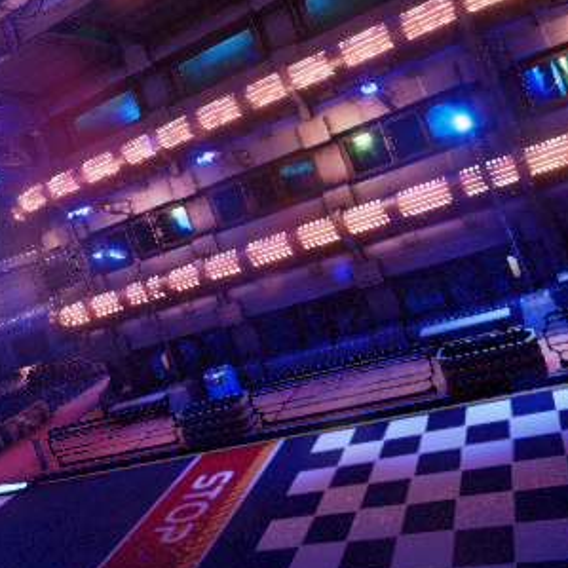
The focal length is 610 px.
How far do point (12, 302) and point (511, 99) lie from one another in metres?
43.1

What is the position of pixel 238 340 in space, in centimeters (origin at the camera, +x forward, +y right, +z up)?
(2191, -170, -187)

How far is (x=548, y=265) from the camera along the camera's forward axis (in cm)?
1807

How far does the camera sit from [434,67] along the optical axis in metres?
17.2

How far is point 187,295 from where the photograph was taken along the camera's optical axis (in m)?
21.8

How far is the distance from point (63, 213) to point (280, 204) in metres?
8.43

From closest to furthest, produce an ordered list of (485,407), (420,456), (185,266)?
(420,456), (485,407), (185,266)

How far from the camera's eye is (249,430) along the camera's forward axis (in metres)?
17.6

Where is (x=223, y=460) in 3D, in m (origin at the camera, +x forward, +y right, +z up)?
(16.72, -1.68, -4.50)

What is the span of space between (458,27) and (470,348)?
8.79 m

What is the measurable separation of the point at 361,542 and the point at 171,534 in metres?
4.61

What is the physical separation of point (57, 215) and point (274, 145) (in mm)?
9492

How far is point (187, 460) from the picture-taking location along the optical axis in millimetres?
17617

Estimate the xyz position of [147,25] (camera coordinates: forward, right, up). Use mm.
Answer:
(18604, -4498, 8487)

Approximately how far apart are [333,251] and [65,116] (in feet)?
37.9

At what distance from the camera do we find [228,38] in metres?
19.6

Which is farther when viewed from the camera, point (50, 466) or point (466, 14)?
point (50, 466)

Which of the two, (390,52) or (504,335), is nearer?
(504,335)

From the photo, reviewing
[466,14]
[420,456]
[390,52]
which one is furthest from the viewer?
[390,52]

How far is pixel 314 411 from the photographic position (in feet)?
56.9

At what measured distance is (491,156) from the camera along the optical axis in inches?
684

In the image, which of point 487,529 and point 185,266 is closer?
point 487,529

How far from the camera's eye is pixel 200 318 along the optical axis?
21709 mm
